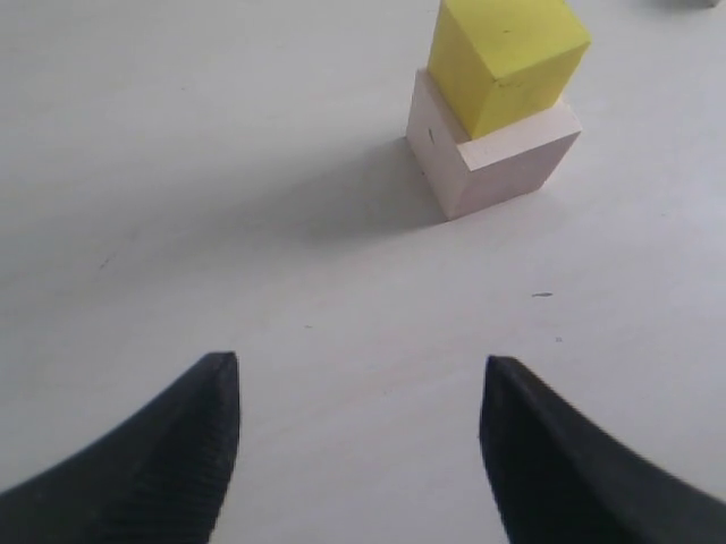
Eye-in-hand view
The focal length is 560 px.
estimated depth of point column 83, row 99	0.440 m
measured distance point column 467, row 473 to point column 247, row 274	0.193 m
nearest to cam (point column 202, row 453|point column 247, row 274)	point column 202, row 453
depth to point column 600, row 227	0.410 m
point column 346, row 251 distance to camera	0.398 m
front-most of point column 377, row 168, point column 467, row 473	point column 467, row 473
